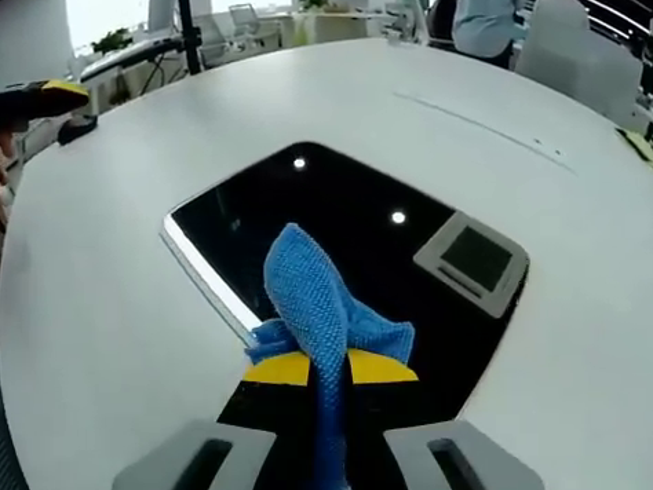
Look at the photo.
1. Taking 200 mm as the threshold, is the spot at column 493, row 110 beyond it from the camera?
yes
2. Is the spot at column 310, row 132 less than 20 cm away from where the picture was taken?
no
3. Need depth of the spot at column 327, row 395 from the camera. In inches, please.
3.6
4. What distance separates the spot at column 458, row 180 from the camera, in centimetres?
23.7
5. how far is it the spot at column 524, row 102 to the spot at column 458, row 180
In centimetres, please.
40.4
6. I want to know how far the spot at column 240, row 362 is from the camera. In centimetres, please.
13.5
